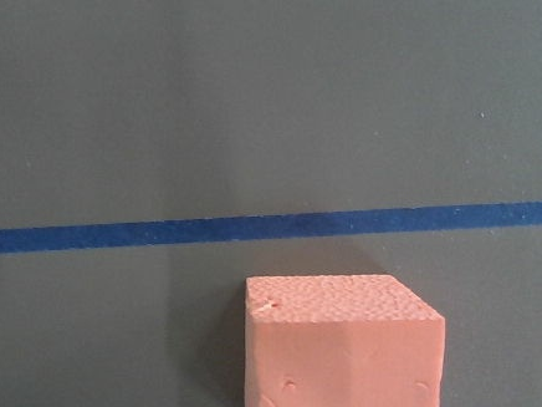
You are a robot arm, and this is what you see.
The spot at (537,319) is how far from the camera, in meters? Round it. ~0.25 m
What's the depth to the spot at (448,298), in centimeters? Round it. ~24 cm
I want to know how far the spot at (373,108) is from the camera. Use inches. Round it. ~9 in
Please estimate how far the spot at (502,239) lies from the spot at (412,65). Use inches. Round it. ~3 in
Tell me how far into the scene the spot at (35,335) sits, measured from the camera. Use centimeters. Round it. ~23 cm
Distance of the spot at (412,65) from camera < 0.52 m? yes
